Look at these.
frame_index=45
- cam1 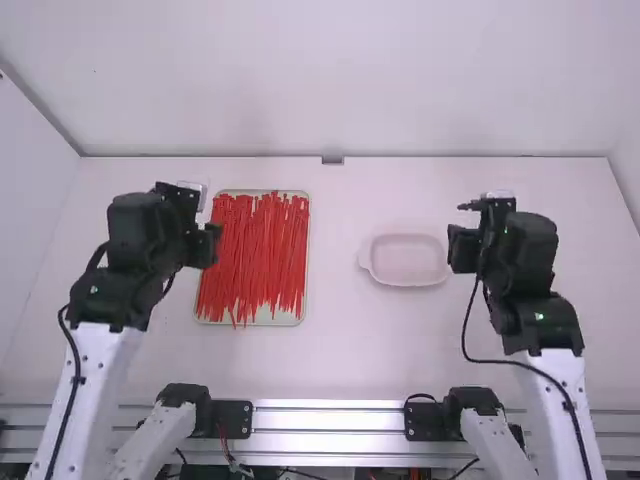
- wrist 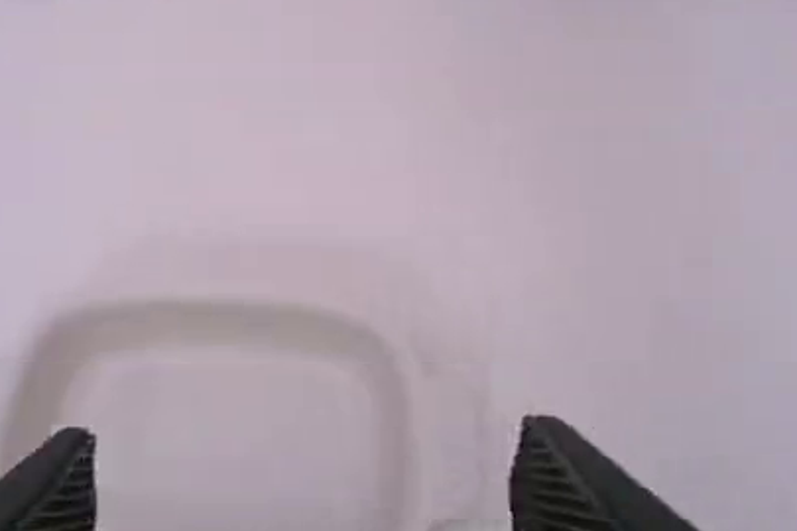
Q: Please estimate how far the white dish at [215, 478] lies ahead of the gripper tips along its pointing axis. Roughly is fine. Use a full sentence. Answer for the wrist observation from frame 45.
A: In the gripper's forward direction, the gap from the tips to the white dish at [215, 478] measures 0.19 m.
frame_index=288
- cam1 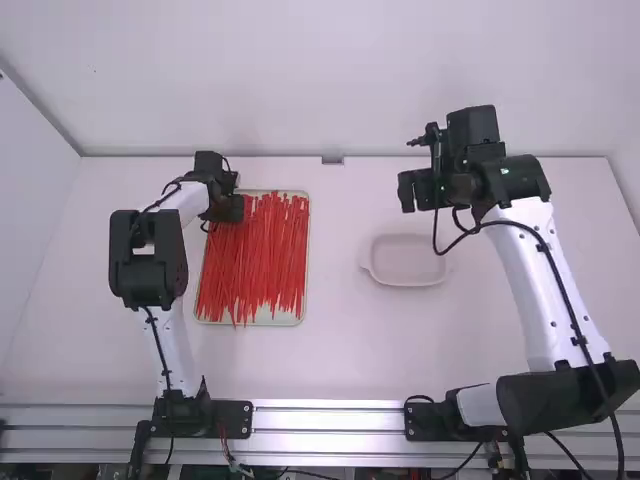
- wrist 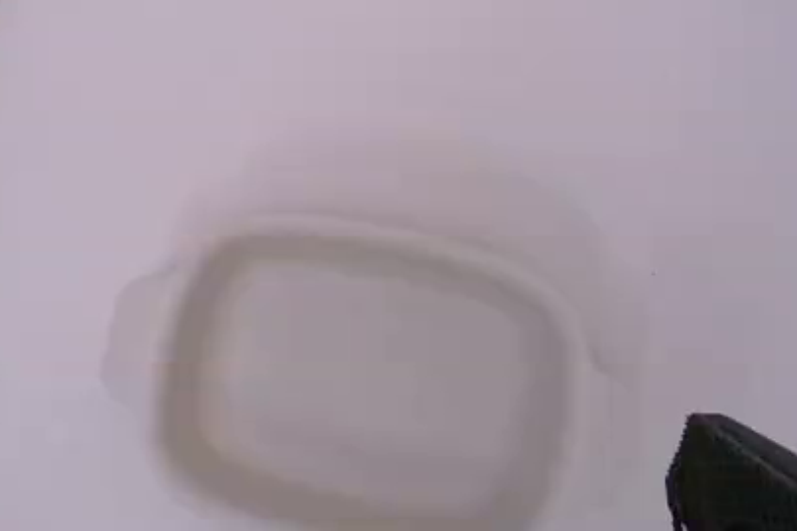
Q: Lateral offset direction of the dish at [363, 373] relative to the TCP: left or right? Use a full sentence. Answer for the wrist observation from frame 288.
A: With respect to the fingers, the dish at [363, 373] is located on the right.
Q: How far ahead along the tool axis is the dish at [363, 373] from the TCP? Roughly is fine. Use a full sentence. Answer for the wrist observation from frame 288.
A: The forward offset of the dish at [363, 373] from the gripper's fingertips along the gripper's axis is 0.23 m.
